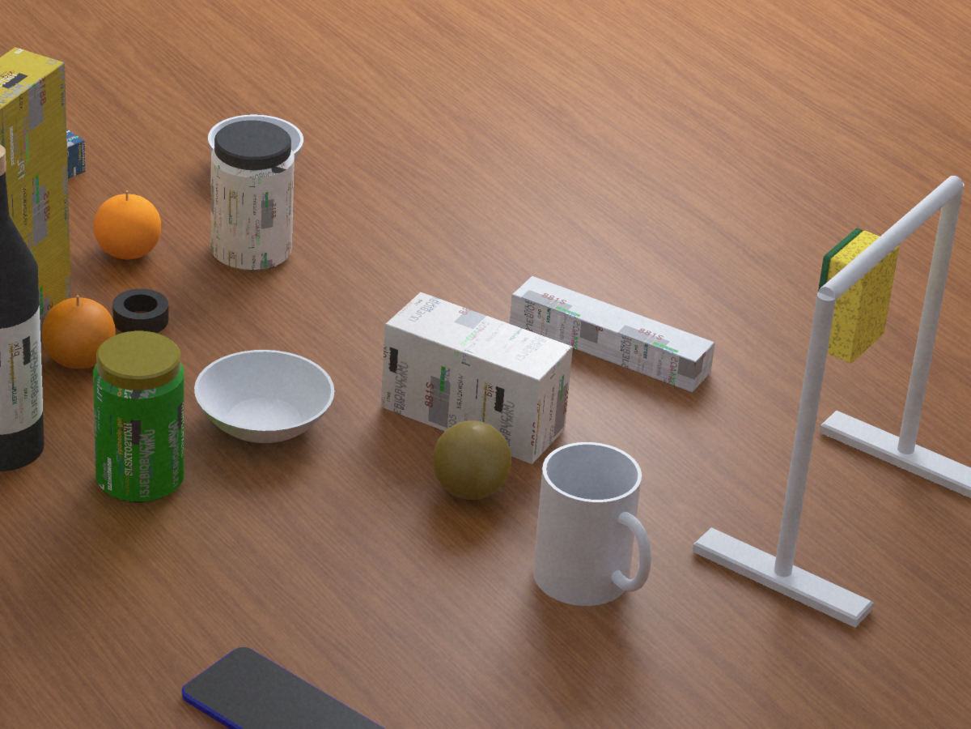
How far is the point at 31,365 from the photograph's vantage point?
235.6cm

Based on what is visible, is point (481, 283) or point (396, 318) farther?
point (481, 283)

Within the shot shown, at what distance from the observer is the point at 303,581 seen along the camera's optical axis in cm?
230.0

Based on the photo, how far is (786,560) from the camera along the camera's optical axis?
2.316m

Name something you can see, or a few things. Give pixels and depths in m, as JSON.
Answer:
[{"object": "sponge", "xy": [860, 299], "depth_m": 2.241}, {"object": "jar", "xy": [252, 195], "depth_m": 2.630}]

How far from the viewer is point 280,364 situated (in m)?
2.511

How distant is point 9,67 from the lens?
2425 millimetres

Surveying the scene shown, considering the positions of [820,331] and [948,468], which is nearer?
[820,331]

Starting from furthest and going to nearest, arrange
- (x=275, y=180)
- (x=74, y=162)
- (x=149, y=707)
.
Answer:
1. (x=74, y=162)
2. (x=275, y=180)
3. (x=149, y=707)

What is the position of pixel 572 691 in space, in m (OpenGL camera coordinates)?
(0.070, -0.263, -2.208)

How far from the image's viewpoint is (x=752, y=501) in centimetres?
243.0

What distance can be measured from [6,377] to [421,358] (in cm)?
37.0

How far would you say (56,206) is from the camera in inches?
98.59

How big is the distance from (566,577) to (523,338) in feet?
0.866

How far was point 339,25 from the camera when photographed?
10.230 feet

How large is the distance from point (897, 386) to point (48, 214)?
2.653 ft

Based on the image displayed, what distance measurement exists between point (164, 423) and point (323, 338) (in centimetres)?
30.4

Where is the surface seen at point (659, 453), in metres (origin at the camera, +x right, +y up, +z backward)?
(0.158, -0.080, -2.482)
